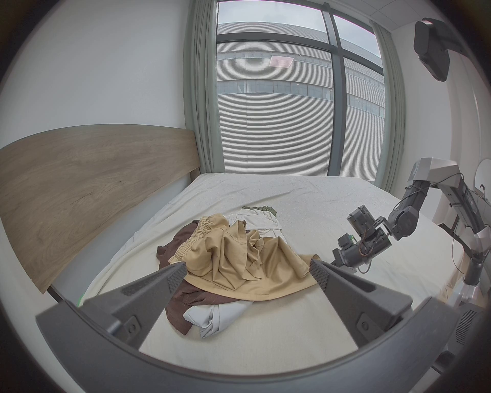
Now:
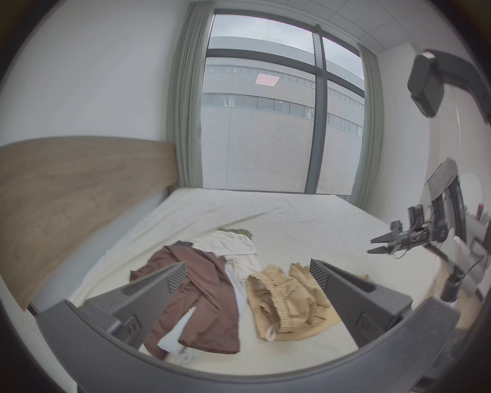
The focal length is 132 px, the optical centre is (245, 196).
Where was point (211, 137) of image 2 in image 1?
[230, 122]
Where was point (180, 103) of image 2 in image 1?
[197, 91]
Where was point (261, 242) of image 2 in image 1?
[286, 219]
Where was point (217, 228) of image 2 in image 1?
[241, 206]
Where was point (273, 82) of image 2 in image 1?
[287, 63]
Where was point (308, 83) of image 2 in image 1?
[324, 63]
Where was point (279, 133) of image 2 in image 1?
[299, 113]
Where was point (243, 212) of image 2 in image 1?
[266, 192]
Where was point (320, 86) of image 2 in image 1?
[337, 65]
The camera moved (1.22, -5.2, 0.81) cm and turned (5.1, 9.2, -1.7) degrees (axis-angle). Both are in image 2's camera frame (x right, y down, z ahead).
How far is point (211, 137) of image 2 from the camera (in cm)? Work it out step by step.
Match in image 1: (230, 122)
Lens distortion: too large to triangulate
Estimated depth: about 135.1 cm
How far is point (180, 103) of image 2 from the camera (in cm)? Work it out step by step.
Match in image 1: (197, 91)
Lens distortion: too large to triangulate
Estimated depth: about 103.6 cm
